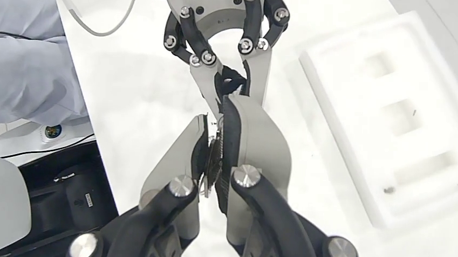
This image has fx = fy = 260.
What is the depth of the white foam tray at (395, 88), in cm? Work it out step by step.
Real size: about 30.6 cm
Opposite edges: (361, 27), (442, 209)
Size in the image = sqrt((442 - 361)^2 + (209 - 27)^2) = 199 px
Distance = focal length * real size / size in the image = 260 * 30.6 / 199 = 40.0 cm
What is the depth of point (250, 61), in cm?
16.6
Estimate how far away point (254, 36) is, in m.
0.164
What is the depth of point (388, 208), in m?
0.363
